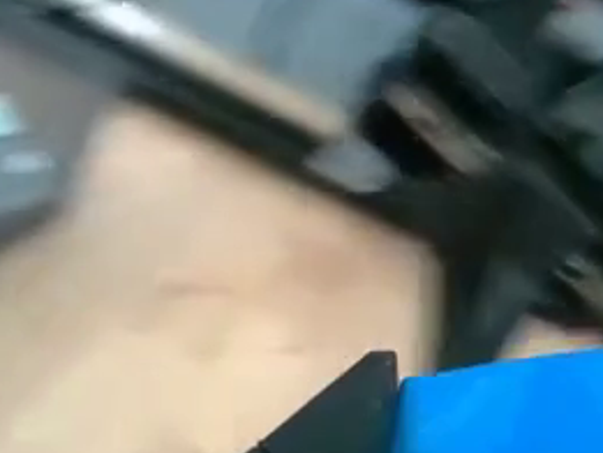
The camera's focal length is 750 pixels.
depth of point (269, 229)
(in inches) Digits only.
20.4

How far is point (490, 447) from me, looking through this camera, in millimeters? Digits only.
78

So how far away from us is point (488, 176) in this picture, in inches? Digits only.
7.6

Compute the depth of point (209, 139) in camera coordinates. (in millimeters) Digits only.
600

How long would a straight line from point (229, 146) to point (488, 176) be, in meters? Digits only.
0.424

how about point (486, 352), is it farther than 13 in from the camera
No.

